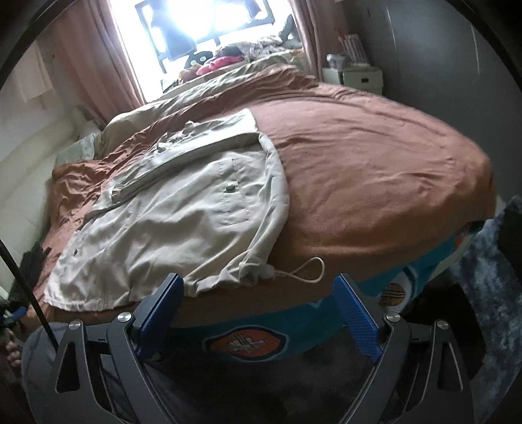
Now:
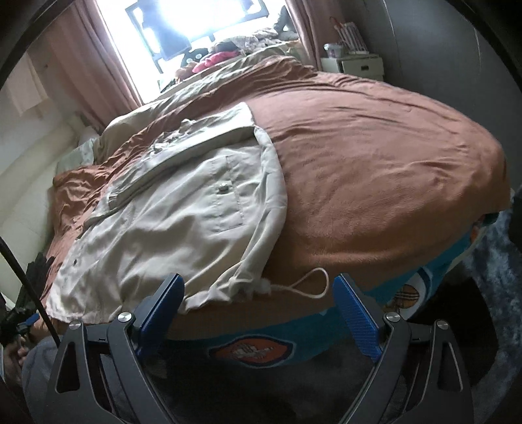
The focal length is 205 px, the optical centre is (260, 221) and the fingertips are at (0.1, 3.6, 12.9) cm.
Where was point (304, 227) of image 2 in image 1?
[303, 223]
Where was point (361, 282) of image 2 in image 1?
[352, 272]
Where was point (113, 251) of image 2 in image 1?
[121, 240]
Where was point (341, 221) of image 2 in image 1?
[335, 219]
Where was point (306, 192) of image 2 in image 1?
[305, 195]
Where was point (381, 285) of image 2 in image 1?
[371, 279]
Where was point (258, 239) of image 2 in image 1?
[265, 231]
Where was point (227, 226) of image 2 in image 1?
[235, 220]
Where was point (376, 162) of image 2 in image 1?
[368, 171]
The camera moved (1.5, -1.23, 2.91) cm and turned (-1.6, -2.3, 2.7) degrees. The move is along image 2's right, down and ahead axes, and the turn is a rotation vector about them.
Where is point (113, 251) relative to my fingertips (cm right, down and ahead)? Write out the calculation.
Same point in image 1: (121, 240)
Lens distortion: too large to triangulate
Depth ≈ 24.3 cm
Right of the camera ≈ -21.9 cm
Down from the camera ≈ 4.5 cm
From the fingertips = (right, down, depth) - fingertips = (-21.9, 4.5, 24.3) - (0.1, 3.6, 12.9) = (-22.0, 0.9, 11.4) cm
Would the fingertips close on that exact spot? no
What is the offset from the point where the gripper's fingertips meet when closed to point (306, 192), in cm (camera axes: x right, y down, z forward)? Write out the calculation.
Same point in image 1: (305, 195)
Lens distortion: small
Corrected for the turn = (305, 195) rotated by (1.6, 2.3, -2.7) degrees = (312, 187)
Parallax in x = 312 - 306 = 6 px, too small to triangulate
Depth ≈ 23.5 cm
Right of the camera = (x - centre x) * depth / focal length = (306 - 260) * 23.5 / 205 = 5.3 cm
Down from the camera = (y - centre y) * depth / focal length = (192 - 221) * 23.5 / 205 = -3.3 cm
From the fingertips = (right, down, depth) - fingertips = (5.3, -3.3, 23.5) - (0.1, 3.6, 12.9) = (5.2, -6.9, 10.6) cm
Would the fingertips close on that exact spot? no
